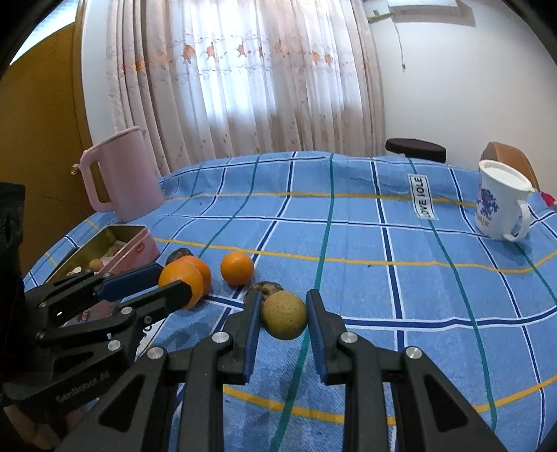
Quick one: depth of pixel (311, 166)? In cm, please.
38.6 centimetres
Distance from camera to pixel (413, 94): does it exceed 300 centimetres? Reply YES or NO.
NO
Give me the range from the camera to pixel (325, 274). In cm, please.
21.1 centimetres
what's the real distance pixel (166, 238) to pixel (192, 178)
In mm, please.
218 millimetres
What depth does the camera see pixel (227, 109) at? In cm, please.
114.4 centimetres
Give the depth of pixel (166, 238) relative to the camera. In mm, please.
321 millimetres
